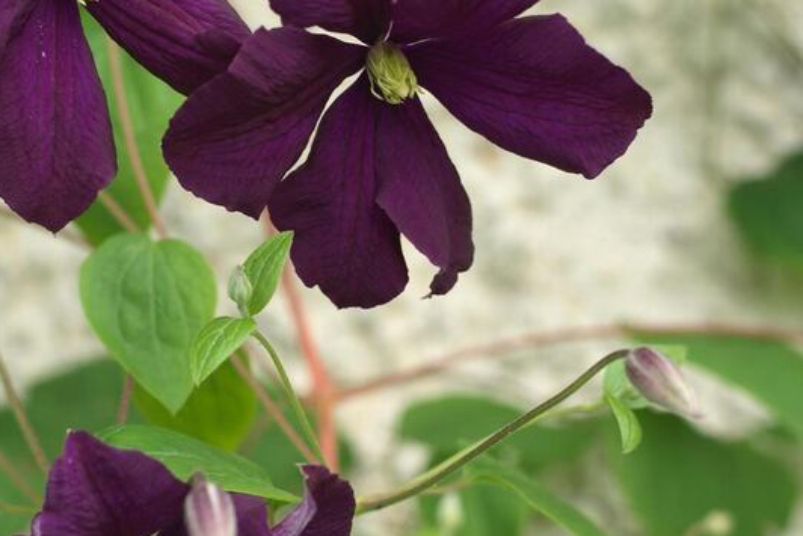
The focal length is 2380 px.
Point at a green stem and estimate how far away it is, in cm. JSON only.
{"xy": [486, 441], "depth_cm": 44.6}
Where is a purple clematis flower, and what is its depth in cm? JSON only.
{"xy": [382, 100], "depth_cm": 46.8}
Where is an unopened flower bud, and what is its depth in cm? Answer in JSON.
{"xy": [212, 527], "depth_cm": 40.1}
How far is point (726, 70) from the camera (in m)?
0.715
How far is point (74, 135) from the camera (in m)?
0.451
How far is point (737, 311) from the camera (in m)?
0.712
